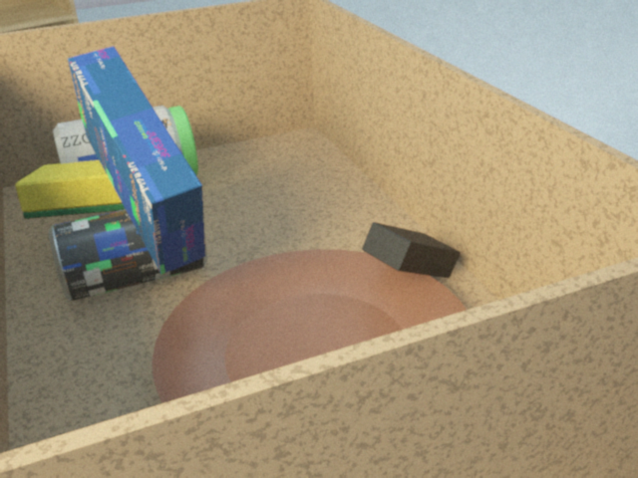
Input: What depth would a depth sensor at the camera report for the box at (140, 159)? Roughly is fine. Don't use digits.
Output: Nineteen inches.
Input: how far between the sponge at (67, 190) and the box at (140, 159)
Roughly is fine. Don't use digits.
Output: Six inches.
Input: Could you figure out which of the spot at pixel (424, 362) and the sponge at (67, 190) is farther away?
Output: The sponge at (67, 190).
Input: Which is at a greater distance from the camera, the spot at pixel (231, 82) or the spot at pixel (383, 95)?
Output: The spot at pixel (231, 82).
